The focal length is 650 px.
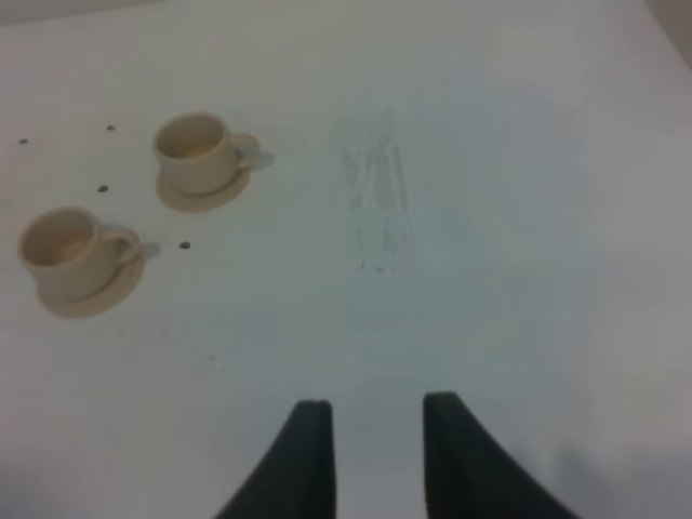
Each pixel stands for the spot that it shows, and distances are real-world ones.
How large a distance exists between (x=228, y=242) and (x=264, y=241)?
0.024 meters

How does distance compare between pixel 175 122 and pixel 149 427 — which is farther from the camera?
pixel 175 122

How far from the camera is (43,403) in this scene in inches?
14.76

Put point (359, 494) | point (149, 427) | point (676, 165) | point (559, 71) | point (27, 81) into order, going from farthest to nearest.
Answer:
point (27, 81)
point (559, 71)
point (676, 165)
point (149, 427)
point (359, 494)

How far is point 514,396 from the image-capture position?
0.337 m

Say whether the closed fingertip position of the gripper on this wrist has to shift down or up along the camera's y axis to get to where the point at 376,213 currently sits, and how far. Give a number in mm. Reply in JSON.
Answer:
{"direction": "up", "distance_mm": 64}

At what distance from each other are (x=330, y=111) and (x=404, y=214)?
12.2cm

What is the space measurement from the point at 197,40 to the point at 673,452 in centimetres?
56.6

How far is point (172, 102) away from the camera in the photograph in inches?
21.01

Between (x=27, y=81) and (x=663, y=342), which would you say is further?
(x=27, y=81)

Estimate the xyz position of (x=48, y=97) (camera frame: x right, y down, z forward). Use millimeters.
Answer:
(-252, -142, 562)

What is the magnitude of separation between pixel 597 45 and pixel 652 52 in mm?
39

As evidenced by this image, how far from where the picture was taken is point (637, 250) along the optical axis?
1.252 ft

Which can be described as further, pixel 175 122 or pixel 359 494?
pixel 175 122

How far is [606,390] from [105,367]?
277mm

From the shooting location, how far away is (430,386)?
1.140 ft

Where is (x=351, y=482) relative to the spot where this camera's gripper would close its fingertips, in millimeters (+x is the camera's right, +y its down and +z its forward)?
(-1, 77, 202)

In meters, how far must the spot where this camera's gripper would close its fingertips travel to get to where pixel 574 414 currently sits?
0.239

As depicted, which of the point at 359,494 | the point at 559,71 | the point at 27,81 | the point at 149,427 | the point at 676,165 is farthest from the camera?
the point at 27,81

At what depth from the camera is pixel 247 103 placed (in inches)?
20.45

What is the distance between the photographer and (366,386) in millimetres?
353

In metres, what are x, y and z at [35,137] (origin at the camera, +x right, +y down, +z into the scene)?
(-0.248, -0.101, 0.530)

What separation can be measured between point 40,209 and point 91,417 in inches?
7.30

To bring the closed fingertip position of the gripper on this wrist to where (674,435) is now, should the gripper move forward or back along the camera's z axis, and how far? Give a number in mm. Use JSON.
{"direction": "back", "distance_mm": 24}

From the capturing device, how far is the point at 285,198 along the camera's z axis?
1.473 feet

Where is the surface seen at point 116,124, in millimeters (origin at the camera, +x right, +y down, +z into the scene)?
(-182, -111, 526)

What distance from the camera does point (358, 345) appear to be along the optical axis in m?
0.369
